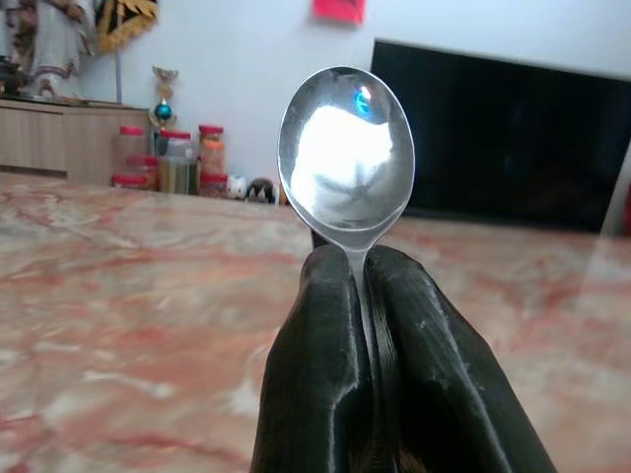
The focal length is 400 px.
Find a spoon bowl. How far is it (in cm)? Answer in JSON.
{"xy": [345, 159], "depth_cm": 11.8}
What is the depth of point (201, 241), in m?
0.654
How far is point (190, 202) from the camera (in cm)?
91.6
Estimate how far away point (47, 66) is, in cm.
131.2
